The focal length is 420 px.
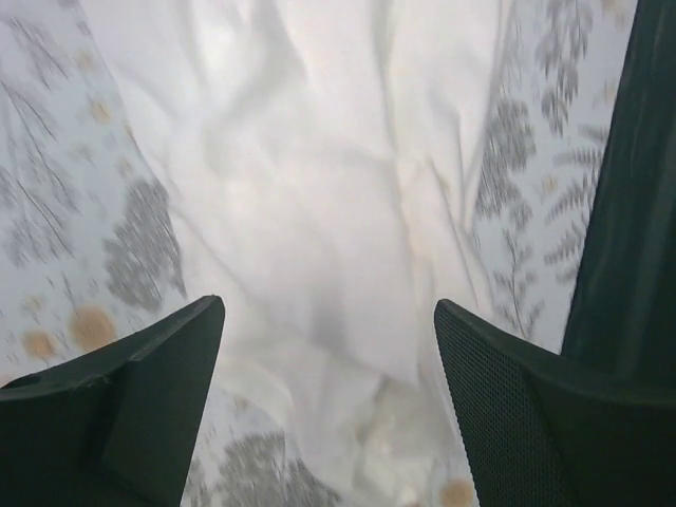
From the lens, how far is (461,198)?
292mm

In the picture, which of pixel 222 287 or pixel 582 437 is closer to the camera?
pixel 582 437

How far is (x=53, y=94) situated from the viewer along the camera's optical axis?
10.18 inches

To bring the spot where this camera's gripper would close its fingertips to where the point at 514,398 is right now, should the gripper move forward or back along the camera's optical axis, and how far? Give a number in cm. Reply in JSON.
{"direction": "back", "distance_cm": 6.5}

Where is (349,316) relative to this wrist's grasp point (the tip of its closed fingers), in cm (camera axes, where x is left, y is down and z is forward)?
(-1.5, 2.5, 15.1)

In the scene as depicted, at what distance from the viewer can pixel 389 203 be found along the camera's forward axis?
288mm

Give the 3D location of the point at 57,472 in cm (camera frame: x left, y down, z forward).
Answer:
(4.3, 3.4, 6.4)

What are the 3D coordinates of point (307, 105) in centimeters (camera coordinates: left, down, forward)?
(1.4, -10.0, 27.3)

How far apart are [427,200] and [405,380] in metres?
0.136

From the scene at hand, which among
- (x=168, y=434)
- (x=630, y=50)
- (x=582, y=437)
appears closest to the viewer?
(x=582, y=437)

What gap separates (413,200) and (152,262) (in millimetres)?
185

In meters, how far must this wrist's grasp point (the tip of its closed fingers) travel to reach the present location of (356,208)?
0.148

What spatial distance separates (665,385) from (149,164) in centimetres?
43.0

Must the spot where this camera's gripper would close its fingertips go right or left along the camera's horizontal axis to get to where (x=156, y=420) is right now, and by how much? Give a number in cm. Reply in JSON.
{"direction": "left", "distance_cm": 3.9}

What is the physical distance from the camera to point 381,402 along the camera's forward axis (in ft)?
1.032

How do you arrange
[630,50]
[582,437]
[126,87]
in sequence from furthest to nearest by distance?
1. [630,50]
2. [126,87]
3. [582,437]

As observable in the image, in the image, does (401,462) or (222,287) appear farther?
(401,462)

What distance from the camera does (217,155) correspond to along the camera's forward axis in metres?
0.273

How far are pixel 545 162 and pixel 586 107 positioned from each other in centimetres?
4.7

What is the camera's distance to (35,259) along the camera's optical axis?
27.5cm

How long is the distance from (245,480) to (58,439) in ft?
0.963

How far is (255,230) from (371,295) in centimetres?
9.4

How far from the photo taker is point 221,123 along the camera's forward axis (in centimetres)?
27.0

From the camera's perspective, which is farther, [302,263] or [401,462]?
[401,462]

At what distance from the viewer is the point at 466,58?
0.275 m

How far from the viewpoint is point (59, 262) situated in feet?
0.907

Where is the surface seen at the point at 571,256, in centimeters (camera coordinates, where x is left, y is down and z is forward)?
(-18.1, -0.1, 30.7)
